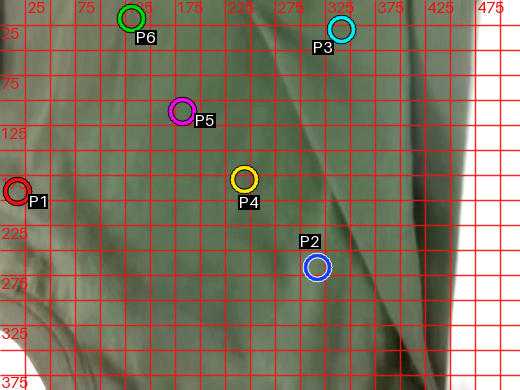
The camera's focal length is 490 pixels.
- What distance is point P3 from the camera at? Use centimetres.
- 22.8 cm.
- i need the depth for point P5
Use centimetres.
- 26.2 cm.
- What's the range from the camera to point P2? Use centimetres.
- 21.6 cm.
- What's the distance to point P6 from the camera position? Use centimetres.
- 28.8 cm.
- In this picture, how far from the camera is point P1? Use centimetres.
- 30.1 cm.
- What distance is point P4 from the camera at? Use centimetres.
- 24.1 cm.
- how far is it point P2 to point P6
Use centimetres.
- 18.3 cm.
